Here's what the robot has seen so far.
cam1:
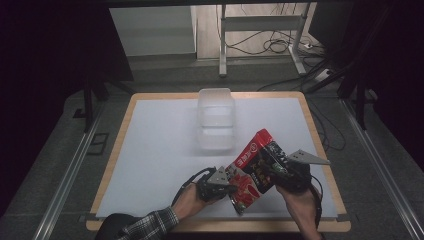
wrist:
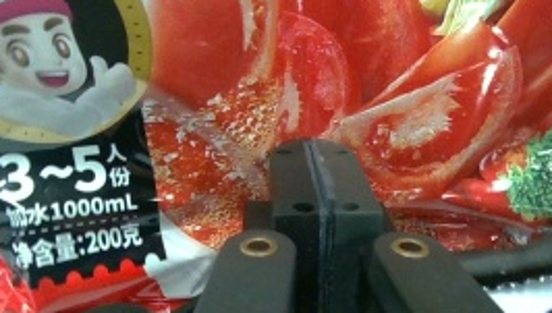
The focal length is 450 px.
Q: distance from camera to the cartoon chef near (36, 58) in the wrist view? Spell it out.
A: ten centimetres
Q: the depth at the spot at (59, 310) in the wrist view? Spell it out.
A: eleven centimetres
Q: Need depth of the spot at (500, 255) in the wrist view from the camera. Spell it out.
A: twelve centimetres
